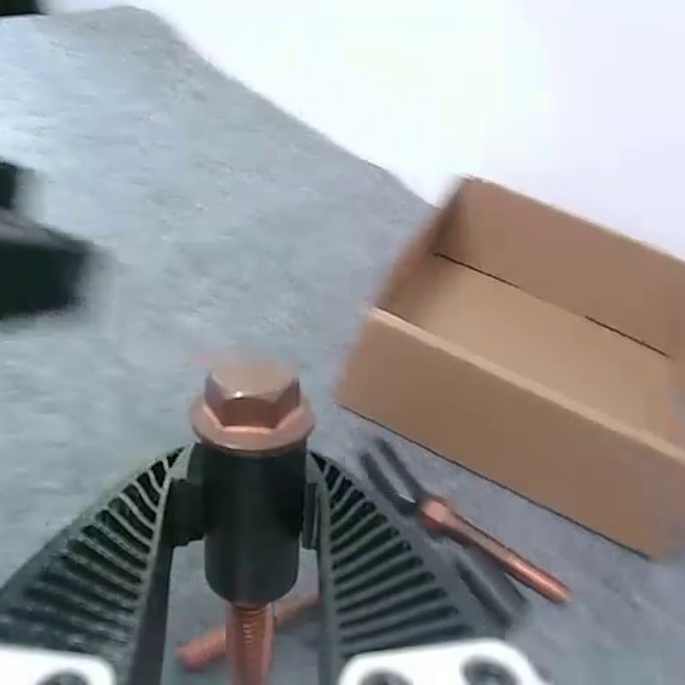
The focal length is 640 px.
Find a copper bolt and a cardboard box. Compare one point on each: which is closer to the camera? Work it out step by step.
Copper bolt: pixel (440, 517), depth ~ 30.0 cm
Cardboard box: pixel (535, 346), depth ~ 42.6 cm
Compare the depths: 30.0 < 42.6
Closer: copper bolt
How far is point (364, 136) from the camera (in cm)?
56.4
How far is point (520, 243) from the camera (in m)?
0.448
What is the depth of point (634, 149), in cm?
42.9
